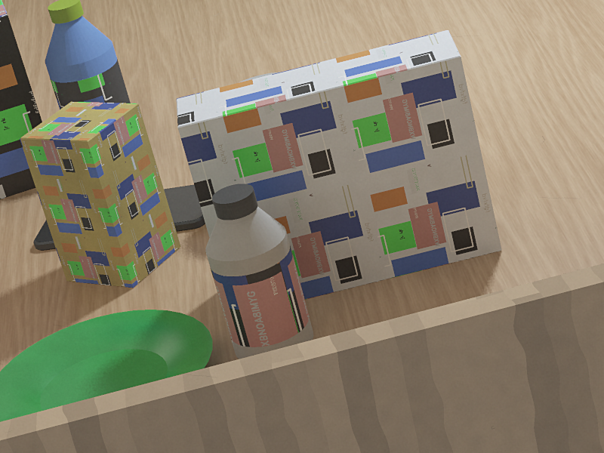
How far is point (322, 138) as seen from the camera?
1337 millimetres

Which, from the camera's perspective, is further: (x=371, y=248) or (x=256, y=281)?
(x=371, y=248)

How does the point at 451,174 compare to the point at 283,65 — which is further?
the point at 283,65

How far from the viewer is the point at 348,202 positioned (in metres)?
1.361

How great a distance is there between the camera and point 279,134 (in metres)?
1.333

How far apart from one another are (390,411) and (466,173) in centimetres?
38.1

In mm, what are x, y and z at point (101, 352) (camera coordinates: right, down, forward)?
(-151, 94, 1384)

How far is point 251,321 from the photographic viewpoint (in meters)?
1.304

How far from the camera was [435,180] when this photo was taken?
135.9 centimetres

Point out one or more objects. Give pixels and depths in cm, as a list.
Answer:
- bottle [255, 275]: 128.7 cm
- box [352, 161]: 134.7 cm

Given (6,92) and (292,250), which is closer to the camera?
(292,250)

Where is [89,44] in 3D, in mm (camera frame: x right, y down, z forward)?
(-192, -165, 1664)

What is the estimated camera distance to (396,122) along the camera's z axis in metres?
1.337

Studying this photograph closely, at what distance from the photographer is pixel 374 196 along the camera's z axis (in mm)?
1360

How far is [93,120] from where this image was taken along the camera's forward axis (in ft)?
4.782

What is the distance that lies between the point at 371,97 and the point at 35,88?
71.7 centimetres

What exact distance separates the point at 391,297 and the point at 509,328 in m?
0.369

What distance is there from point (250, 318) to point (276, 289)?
0.095ft
